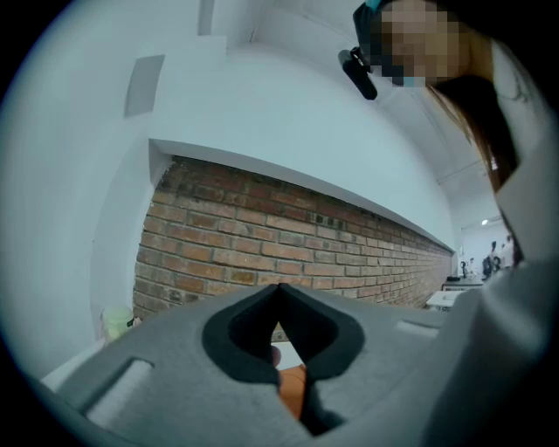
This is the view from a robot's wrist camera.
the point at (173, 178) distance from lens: 445 mm
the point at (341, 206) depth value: 679 mm
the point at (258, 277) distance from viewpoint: 476 mm
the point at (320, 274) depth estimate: 557 mm
